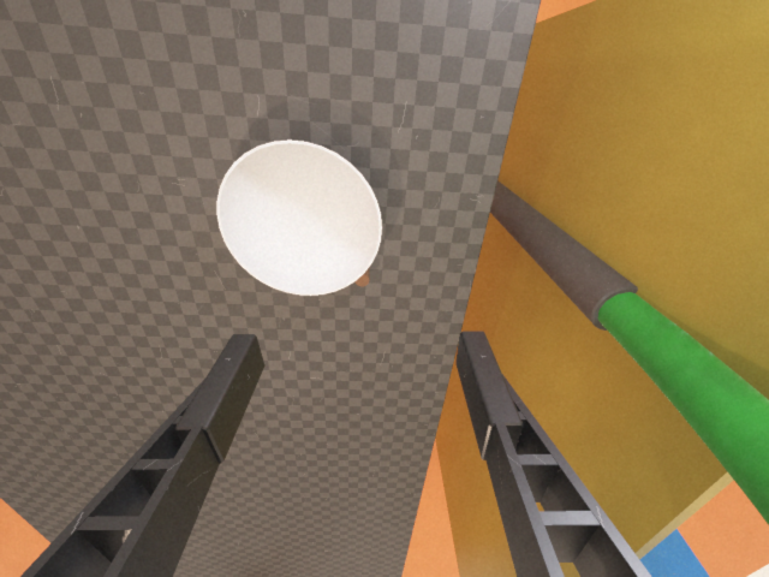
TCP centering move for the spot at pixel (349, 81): 3 centimeters to the left; 9 centimeters up
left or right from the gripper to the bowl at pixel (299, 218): left
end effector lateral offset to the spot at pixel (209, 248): 24 centimeters to the left
